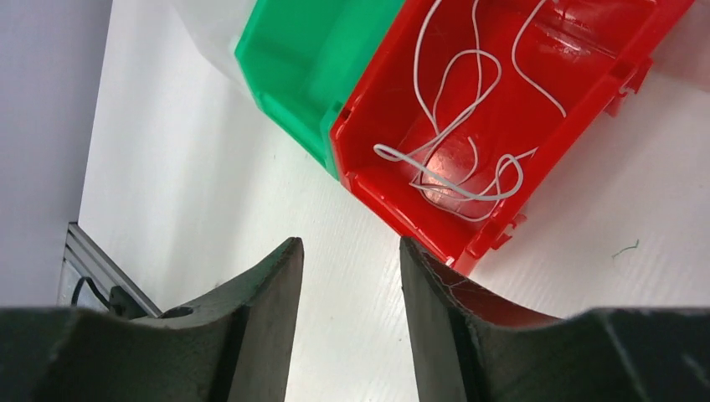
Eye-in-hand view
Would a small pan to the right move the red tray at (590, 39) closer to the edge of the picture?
no

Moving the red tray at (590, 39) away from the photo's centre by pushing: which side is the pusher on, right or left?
left

